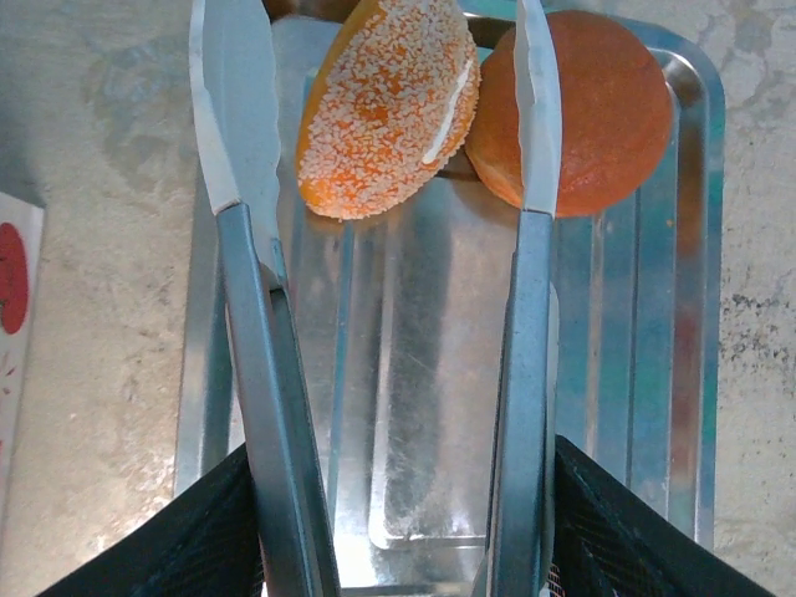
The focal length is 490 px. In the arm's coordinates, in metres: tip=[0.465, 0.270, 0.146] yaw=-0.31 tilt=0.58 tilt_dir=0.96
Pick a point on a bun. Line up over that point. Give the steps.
Bun: pixel (597, 112)
Where the gripper would land: (353, 386)
Error right in the picture ≈ 0.097 m
Error up in the picture ≈ 0.115 m
Picture right, in the arm's axes = (cos(yaw), sin(yaw)) = (cos(-0.31), sin(-0.31)) = (0.952, -0.305)
Picture up, in the arm's axes = (-sin(yaw), cos(yaw)) = (0.305, 0.952)
Move = error right · picture right + error up · picture up = 0.097 · (0.952, -0.305) + 0.115 · (0.305, 0.952) = (0.127, 0.080) m
Target = tip + move = (0.465, 0.270) + (0.127, 0.080) = (0.592, 0.350) m
Distance to move = √(0.127² + 0.080²) = 0.150 m
Lined up before moving (within 0.02 m)? 0.150 ≥ 0.02, so no
